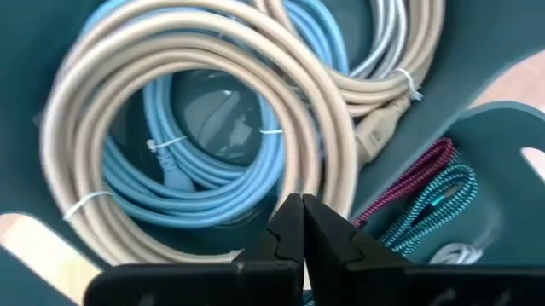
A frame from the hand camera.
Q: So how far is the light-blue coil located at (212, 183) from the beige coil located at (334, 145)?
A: approx. 0.087 m
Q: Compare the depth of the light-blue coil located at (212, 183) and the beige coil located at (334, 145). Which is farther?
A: the light-blue coil
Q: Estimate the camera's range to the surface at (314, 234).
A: approx. 0.082 m
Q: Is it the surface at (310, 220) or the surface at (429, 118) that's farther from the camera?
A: the surface at (429, 118)
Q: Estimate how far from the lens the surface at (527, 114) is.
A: approx. 0.130 m
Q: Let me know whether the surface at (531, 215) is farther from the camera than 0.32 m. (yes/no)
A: no
